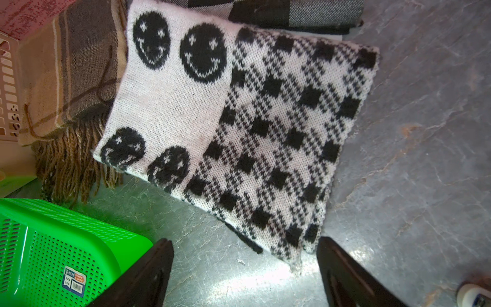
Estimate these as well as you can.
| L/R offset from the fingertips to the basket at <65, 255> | Left: 315 millimetres. |
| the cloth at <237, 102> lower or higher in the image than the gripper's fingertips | Higher. |
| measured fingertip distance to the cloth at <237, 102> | 145 millimetres. |
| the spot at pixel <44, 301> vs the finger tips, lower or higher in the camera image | Lower. |
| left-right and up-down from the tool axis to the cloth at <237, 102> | Left: 7 millimetres, up: 47 millimetres. |
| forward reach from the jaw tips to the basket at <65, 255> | 130 millimetres. |
